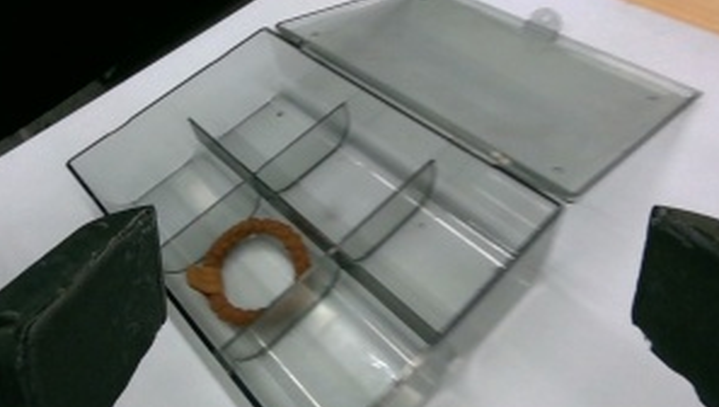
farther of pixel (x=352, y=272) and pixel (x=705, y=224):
pixel (x=352, y=272)
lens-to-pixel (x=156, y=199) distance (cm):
28.1
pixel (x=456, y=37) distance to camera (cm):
31.0
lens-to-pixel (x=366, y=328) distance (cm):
21.7
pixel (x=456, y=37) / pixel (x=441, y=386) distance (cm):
20.1
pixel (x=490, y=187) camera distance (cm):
21.6
